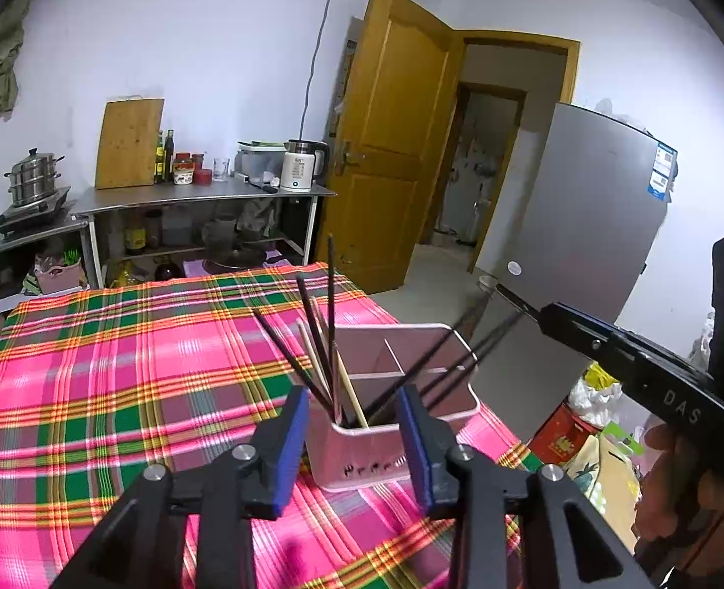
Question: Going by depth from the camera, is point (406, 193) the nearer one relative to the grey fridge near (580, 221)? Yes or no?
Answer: no

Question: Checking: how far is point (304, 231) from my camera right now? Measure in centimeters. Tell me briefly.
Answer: 152.9 cm.

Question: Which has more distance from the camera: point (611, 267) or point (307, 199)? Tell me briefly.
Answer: Point (307, 199) is the more distant one.

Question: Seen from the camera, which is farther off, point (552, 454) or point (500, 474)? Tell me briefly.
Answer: Point (552, 454) is the farther one.

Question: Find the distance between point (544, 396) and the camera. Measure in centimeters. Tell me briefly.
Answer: Around 98.3 cm.

